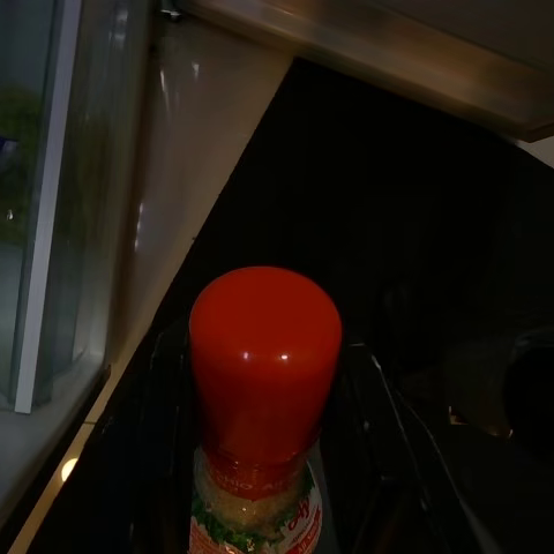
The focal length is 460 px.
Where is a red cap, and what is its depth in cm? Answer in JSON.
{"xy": [263, 328], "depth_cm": 7.2}
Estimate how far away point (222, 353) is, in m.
0.070
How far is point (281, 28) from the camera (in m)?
0.558
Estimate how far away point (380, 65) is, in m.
0.582
